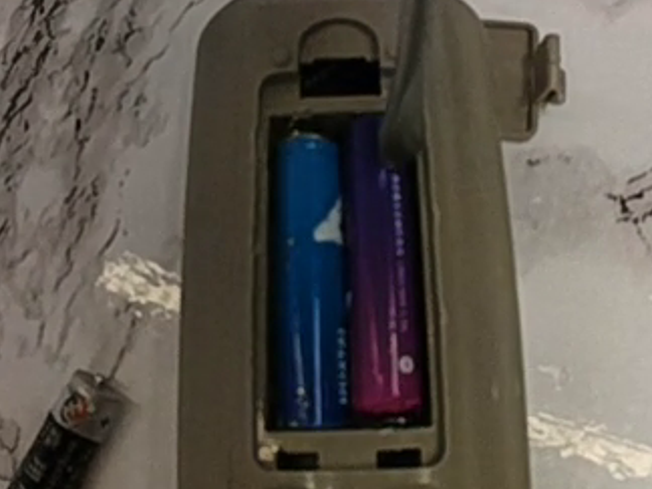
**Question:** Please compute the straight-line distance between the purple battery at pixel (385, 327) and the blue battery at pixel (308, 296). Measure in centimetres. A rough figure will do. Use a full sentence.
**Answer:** From the purple battery at pixel (385, 327) to the blue battery at pixel (308, 296) it is 1 cm.

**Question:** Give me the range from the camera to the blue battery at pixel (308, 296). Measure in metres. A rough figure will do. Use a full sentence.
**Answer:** The camera sees the blue battery at pixel (308, 296) at a depth of 0.09 m.

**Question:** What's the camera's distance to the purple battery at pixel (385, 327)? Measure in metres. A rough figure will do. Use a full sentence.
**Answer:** From where the picture was taken, the purple battery at pixel (385, 327) is about 0.09 m away.

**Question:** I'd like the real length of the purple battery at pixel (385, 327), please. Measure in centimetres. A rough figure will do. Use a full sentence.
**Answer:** Based on the photo, the length of the purple battery at pixel (385, 327) is estimated at 4 cm.

